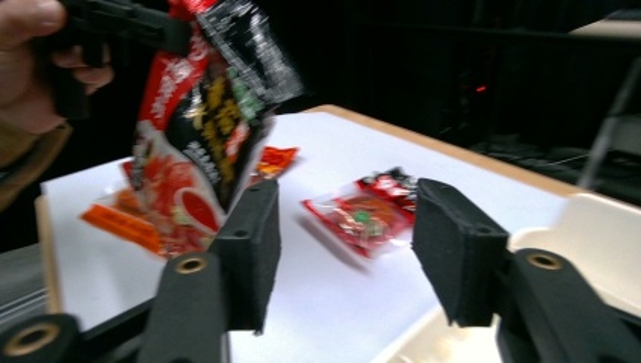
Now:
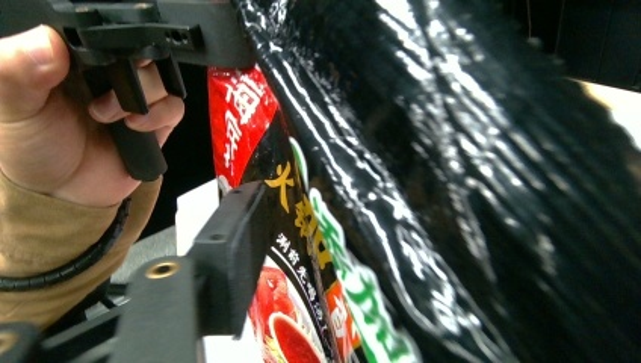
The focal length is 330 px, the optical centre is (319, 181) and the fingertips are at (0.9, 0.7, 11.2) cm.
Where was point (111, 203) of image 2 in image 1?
[33, 131]
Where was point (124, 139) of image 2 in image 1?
[63, 85]
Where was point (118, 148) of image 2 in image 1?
[53, 91]
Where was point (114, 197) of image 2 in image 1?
[38, 127]
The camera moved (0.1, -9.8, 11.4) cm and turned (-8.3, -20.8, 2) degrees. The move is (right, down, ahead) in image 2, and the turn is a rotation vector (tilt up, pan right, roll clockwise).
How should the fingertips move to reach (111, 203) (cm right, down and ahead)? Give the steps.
In image 1: (33, 131)
Lens distortion: small
Corrected for the turn = (33, 131) rotated by (8.3, 20.8, -2) degrees = (192, 102)
Disparity in y = 102 - 203 = -101 px
Pixels from centre = 102 - 181 = -79 px
Depth = (focal length · move down - pixels from centre · move ahead) / disparity = (330 · (-9.8) - (-79) · 11.4) / (-101) = (-3234 - (-900.6)) / (-101) = -2333.4 / (-101) = 23.1 cm
Right of the camera ≈ -14.8 cm
Down from the camera ≈ 1.6 cm
From the fingertips = (right, down, depth) - fingertips = (-14.8, 1.6, 23.1) - (0.9, 0.7, 11.2) = (-15.7, 0.9, 11.9) cm
Between the fingers? no
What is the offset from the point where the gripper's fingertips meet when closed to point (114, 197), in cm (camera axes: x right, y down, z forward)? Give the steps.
In image 1: (38, 127)
Lens distortion: small
Corrected for the turn = (38, 127) rotated by (8.3, 20.8, -2) degrees = (195, 98)
Disparity in y = 98 - 197 = -99 px
Pixels from centre = 98 - 181 = -83 px
Depth = (focal length · move down - pixels from centre · move ahead) / disparity = (330 · (-9.8) - (-83) · 11.4) / (-99) = (-3234 - (-946.2)) / (-99) = -2287.8 / (-99) = 23.1 cm
Right of the camera ≈ -14.6 cm
Down from the camera ≈ 1.1 cm
From the fingertips = (right, down, depth) - fingertips = (-14.6, 1.1, 23.1) - (0.9, 0.7, 11.2) = (-15.5, 0.4, 11.9) cm
Between the fingers? no
